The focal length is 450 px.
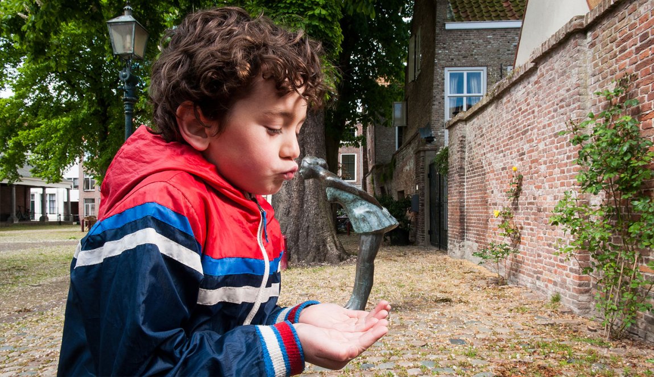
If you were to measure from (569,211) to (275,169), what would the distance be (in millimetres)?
4782

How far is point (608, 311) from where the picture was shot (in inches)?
175

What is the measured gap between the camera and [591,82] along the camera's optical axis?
5.34 m

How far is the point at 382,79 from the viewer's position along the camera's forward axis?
19.3 meters

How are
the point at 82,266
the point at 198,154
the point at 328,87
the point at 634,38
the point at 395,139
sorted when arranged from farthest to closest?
the point at 395,139
the point at 634,38
the point at 328,87
the point at 198,154
the point at 82,266

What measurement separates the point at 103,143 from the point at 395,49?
13329 mm

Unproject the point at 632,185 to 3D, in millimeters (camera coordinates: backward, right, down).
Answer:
(-4438, 3027, -34)

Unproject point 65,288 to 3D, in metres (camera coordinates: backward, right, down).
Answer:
(-8.66, -5.07, 1.93)

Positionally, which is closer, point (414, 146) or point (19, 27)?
point (19, 27)

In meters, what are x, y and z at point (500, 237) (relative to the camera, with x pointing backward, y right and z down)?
(-8.45, 3.28, 0.92)

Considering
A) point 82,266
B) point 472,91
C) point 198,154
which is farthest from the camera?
point 472,91

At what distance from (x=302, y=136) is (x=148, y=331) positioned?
30.1 feet

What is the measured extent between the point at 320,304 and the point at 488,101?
8.57m

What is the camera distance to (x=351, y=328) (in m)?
1.20

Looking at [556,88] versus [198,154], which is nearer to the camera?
[198,154]

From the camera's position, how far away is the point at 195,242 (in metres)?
1.03

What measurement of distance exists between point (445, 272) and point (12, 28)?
9.87 m

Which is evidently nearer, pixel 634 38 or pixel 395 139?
pixel 634 38

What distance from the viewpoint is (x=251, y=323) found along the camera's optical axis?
1.27 metres

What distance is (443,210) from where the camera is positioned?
13570 millimetres

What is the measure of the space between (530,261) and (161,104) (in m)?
6.93

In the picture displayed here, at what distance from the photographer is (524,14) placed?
951 cm

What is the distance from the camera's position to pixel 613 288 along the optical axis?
465 cm
